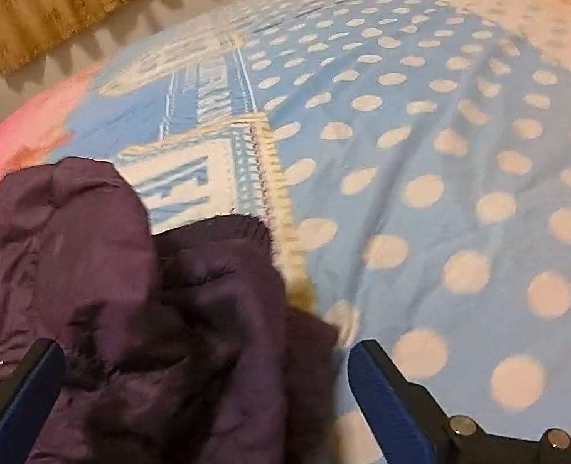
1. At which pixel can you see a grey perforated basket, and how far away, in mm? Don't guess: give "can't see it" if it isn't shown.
can't see it
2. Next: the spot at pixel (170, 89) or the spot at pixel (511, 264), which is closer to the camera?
Depth-wise, of the spot at pixel (170, 89) and the spot at pixel (511, 264), the nearer is the spot at pixel (511, 264).
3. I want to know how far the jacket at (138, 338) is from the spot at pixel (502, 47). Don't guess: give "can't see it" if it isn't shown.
The spot at pixel (502, 47) lies at a distance from the jacket at (138, 338) of about 516 millimetres.
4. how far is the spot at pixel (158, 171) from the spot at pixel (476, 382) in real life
The vector from the spot at pixel (476, 382) to the spot at pixel (158, 171) has a length of 355 millimetres.
